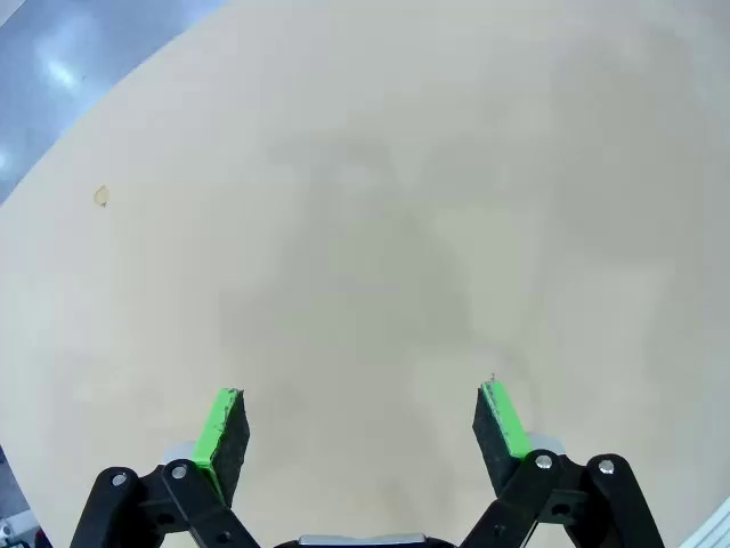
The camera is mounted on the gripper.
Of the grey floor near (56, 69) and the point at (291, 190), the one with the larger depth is the grey floor near (56, 69).
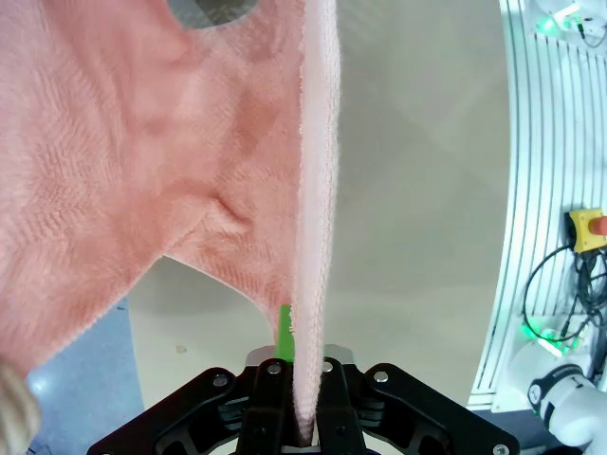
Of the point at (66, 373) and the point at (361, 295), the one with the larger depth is the point at (66, 373).
